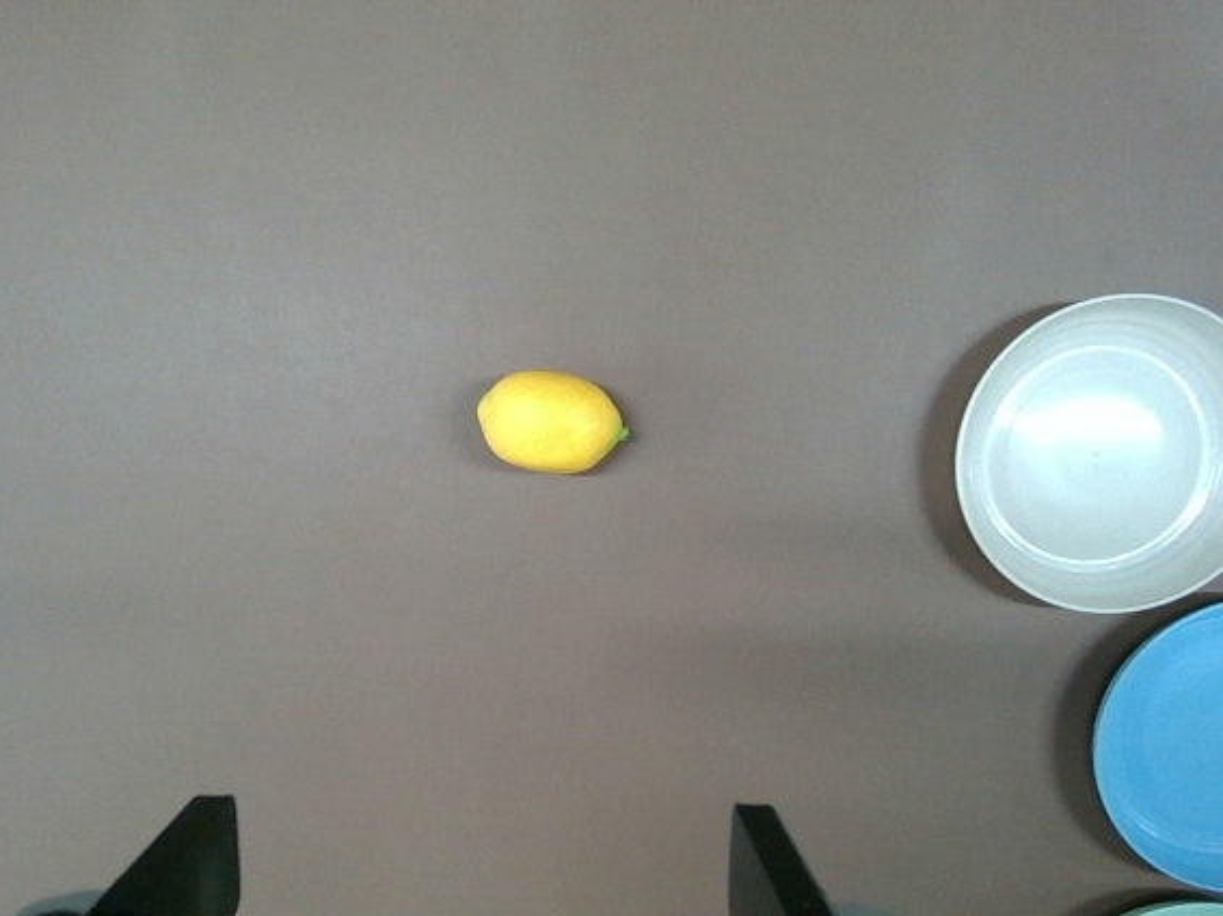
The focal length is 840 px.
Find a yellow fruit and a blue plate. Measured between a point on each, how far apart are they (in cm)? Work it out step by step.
Yellow fruit: at (543, 420), depth ≈ 49.8 cm
Blue plate: at (1159, 735), depth ≈ 54.7 cm
Offset in the image plane ≈ 45.4 cm
Depth offset = 54.7 - 49.8 = 4.9 cm
Total distance = √(offset in the image plane² + depth offset²) = √(45.4² + 4.9²) = 45.7 cm
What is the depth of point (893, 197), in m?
0.525
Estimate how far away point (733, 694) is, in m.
0.569
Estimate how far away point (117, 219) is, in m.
0.551
